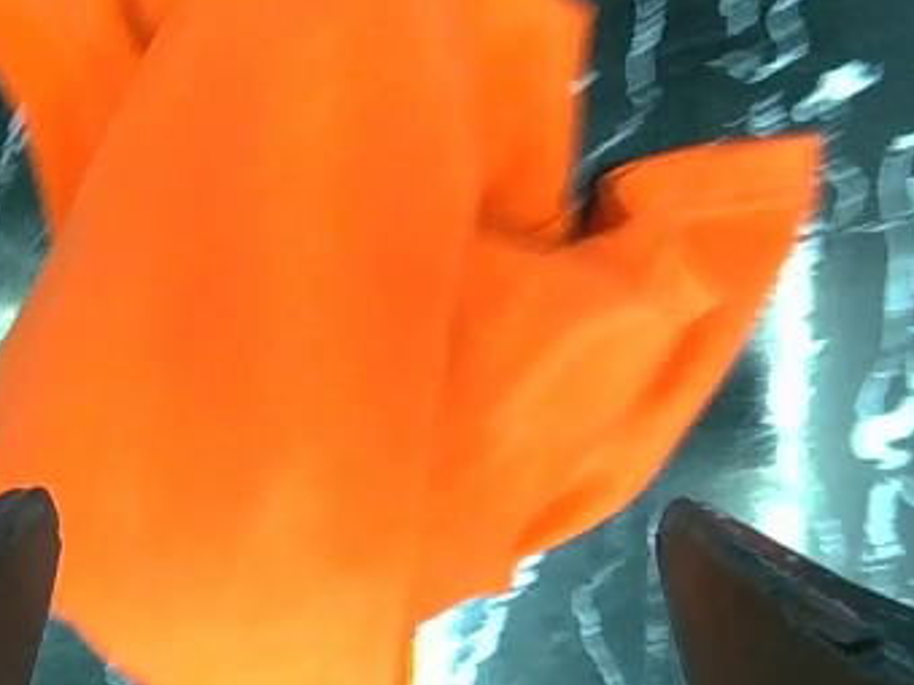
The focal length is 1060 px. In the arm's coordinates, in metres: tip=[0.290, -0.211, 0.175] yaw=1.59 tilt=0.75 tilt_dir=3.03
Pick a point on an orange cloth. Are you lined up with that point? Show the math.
Orange cloth: pixel (327, 368)
Spot straight below the gripper: (318, 442)
Gap right in the image ≈ 0.001 m
Gap up in the image ≈ 0.016 m
Image right, in the arm's axes = (cos(yaw), sin(yaw)) = (cos(1.59), sin(1.59)) = (-0.019, 1.000)
Image up, in the arm's axes = (-sin(yaw), cos(yaw)) = (-1.000, -0.019)
Move = gap right × image right + gap up × image up = 0.001 × (-0.019, 1.000) + 0.016 × (-1.000, -0.019) = (-0.016, 0.001) m
New position = tip + move = (0.290, -0.211) + (-0.016, 0.001) = (0.274, -0.210) m
Distance to move = √((-0.016)² + 0.001²) = 0.016 m
Lined up (within 0.02 m)? 0.016 < 0.02, so yes
